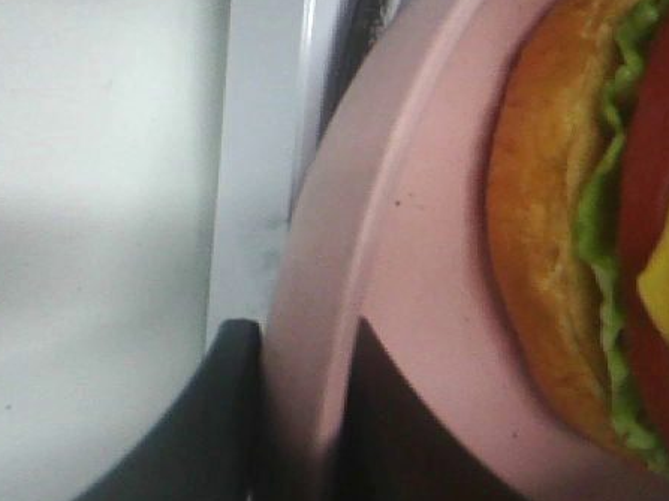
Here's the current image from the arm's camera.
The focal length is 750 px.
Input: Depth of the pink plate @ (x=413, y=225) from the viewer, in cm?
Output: About 13.4 cm from the camera.
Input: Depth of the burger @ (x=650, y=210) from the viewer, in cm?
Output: About 12.4 cm from the camera.
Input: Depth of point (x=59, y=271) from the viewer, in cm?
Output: About 15.0 cm from the camera.
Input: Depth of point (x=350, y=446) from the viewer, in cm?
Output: About 9.4 cm from the camera.
